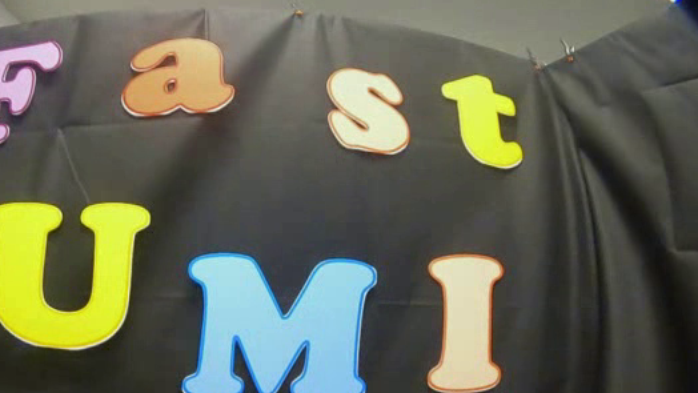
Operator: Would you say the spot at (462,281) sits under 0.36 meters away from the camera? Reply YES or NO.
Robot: NO.
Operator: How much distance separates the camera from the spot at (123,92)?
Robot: Around 0.819 meters.
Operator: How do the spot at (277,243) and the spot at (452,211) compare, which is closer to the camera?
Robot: The spot at (277,243).
